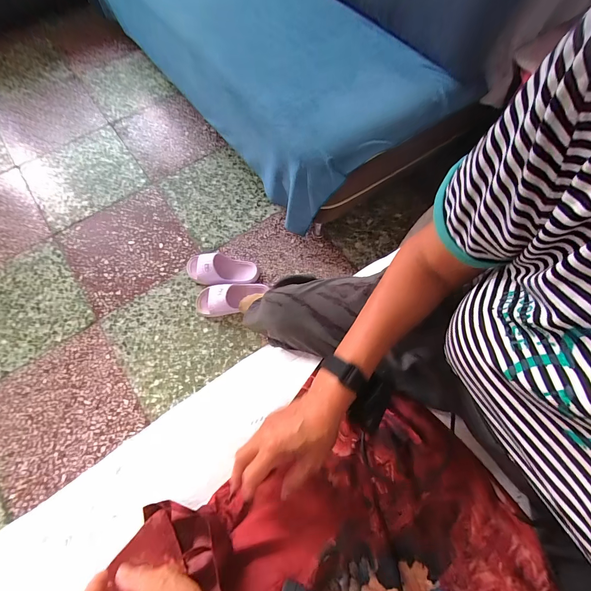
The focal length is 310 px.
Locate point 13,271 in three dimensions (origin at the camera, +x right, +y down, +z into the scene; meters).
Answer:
(-0.934, -0.078, 1.021)

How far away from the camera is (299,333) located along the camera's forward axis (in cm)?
49.7

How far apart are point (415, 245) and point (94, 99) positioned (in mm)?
1596

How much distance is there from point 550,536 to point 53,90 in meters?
2.07

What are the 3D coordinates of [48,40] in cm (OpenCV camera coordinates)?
(-120.5, -124.4, 150.6)

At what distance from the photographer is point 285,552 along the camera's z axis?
36.6cm

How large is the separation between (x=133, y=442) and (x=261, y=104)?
0.82 m

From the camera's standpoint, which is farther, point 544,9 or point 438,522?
point 544,9

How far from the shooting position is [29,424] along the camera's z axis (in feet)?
2.79

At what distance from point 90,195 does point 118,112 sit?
439mm

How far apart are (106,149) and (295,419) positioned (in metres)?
1.37

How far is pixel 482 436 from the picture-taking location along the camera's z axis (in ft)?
1.25

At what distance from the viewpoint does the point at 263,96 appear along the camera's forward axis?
2.654 ft

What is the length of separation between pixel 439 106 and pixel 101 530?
1.12 meters

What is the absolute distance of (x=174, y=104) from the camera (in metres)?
1.35

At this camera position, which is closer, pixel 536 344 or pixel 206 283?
pixel 536 344

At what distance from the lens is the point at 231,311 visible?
0.97 meters

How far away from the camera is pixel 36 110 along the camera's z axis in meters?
1.31

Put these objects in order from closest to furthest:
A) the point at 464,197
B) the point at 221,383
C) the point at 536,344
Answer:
the point at 536,344 → the point at 464,197 → the point at 221,383

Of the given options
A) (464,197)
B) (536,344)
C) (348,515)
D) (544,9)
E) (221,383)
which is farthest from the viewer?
(544,9)

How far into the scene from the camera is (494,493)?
411 mm

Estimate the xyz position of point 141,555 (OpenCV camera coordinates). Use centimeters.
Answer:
(-18.4, 31.0, 36.8)

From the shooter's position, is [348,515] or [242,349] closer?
[348,515]
